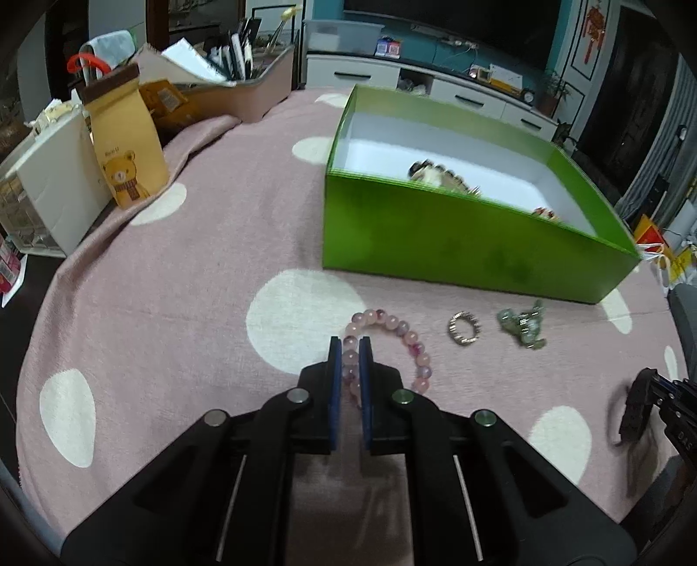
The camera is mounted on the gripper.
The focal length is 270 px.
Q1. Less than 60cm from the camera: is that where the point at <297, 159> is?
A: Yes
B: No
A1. A

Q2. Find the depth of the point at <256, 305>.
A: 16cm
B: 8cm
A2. A

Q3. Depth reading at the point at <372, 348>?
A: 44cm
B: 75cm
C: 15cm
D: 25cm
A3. C

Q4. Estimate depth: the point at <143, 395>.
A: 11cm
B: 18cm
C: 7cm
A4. A

